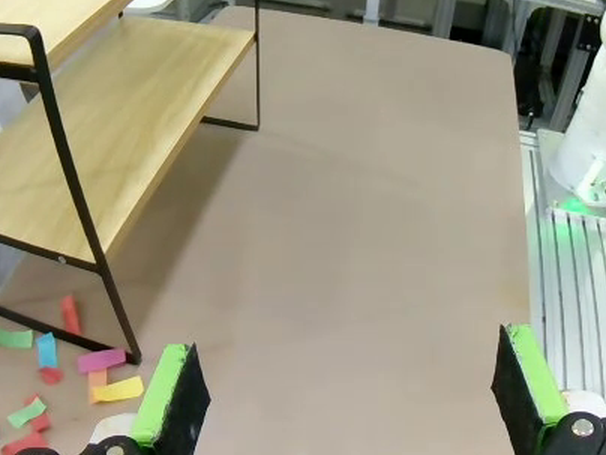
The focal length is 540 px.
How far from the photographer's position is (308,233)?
65.8 centimetres

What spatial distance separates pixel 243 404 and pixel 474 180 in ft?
1.44

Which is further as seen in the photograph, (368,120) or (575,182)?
(575,182)

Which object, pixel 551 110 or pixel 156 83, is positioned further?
pixel 551 110

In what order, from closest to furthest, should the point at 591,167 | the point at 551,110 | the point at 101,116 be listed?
1. the point at 101,116
2. the point at 591,167
3. the point at 551,110

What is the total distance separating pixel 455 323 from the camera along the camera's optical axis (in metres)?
0.57

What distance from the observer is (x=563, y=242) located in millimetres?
849

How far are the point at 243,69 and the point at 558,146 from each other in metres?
0.63

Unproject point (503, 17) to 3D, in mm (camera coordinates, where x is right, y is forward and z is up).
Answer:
(932, 2284, 964)

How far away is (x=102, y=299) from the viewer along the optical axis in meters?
0.58

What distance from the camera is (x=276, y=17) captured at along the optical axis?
1.05 meters

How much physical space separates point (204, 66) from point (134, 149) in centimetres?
15.9

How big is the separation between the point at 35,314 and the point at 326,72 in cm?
60.8

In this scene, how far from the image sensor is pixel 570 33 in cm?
200.6

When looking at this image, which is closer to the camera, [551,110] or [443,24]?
[443,24]

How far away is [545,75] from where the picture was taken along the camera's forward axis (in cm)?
211.9

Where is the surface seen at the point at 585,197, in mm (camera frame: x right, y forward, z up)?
(508, 892, 47)

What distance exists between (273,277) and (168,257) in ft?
0.41

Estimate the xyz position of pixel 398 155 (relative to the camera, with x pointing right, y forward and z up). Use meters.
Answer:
(0.135, 0.761, 0.101)

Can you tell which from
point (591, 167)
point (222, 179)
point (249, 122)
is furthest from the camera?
point (591, 167)

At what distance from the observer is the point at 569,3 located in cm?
165.3

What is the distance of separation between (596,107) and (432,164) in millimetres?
332

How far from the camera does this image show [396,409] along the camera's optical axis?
507mm
